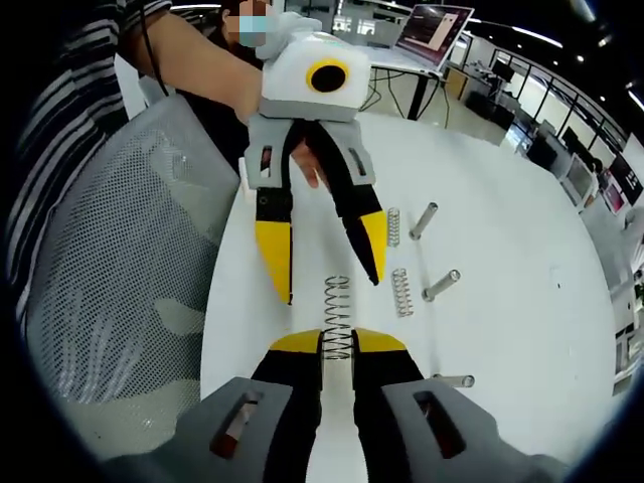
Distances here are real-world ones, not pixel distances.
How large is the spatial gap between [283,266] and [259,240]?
2.1cm

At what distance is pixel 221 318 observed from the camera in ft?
0.607

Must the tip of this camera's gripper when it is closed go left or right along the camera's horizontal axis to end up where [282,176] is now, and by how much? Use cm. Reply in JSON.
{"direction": "left", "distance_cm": 3.5}

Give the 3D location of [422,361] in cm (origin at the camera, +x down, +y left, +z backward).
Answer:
(12.4, -9.2, -17.4)

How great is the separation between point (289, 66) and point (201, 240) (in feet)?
0.701

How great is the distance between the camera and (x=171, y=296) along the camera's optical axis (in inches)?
6.77

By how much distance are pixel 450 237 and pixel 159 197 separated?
0.362 metres

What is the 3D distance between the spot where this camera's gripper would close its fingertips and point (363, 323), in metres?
0.079

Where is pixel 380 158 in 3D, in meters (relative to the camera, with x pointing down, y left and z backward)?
(-0.143, -0.090, -0.355)

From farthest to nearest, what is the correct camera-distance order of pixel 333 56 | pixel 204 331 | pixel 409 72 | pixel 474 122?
pixel 474 122, pixel 409 72, pixel 204 331, pixel 333 56

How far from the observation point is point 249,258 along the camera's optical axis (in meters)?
0.227

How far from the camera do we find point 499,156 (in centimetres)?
46.9

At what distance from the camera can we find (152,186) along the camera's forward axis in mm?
157

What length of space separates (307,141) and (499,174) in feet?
1.691

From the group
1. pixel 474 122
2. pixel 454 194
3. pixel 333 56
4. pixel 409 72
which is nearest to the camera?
pixel 333 56

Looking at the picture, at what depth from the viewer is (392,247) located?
250mm

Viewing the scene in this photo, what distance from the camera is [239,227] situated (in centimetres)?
24.8

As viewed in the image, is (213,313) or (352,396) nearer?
(352,396)

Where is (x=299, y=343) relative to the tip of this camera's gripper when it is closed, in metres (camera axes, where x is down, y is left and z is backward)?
(-0.011, 0.019, 0.032)

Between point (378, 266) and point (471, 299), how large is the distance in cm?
17.0

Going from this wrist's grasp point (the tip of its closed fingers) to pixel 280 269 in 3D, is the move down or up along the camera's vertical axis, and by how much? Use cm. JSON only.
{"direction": "up", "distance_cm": 4.4}

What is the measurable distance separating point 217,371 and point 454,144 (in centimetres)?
63.3

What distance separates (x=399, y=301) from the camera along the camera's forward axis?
0.689 feet

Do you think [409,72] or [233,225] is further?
[409,72]

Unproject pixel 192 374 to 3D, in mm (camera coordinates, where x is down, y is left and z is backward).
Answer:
(150, 152, -162)

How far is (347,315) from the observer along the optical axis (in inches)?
7.87

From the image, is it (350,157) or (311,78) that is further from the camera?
(350,157)
